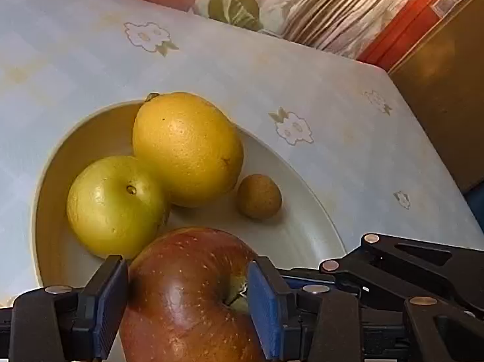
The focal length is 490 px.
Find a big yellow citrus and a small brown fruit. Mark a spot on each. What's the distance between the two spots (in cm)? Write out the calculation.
Big yellow citrus: at (188, 147), depth ≈ 22.6 cm
Small brown fruit: at (259, 196), depth ≈ 26.8 cm
Offset across the image ≈ 4.7 cm
Depth offset = 26.8 - 22.6 = 4.2 cm
Straight-line distance = sqrt(offset across the image^2 + depth offset^2) = sqrt(4.7^2 + 4.2^2) = 6.3 cm
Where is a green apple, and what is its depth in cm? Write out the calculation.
Location: (115, 206)
Edge pixels: (80, 243), (155, 168)
Size in the image = sqrt((155 - 80)^2 + (243 - 168)^2) = 106 px
Actual size ≈ 4.3 cm
Distance from the camera = focal length * actual size / size in the image = 490 * 4.3 / 106 = 19.9 cm
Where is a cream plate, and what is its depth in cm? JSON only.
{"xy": [313, 226], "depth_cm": 28.1}
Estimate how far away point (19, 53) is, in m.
0.26
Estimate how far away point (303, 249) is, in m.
0.28
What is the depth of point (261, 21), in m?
0.57
